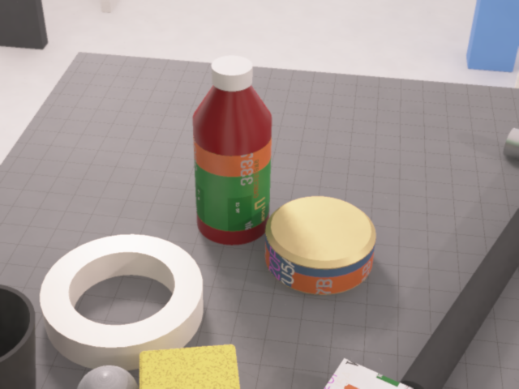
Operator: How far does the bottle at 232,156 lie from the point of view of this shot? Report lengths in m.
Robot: around 0.602 m
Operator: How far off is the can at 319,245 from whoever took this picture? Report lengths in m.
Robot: around 0.603 m
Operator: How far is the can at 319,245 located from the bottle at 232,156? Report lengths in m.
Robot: around 0.093 m
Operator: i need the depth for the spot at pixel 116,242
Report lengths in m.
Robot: around 0.619 m
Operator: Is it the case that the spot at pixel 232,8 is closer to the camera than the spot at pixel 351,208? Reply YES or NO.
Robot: NO
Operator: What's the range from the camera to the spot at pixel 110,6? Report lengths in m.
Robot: around 2.545 m
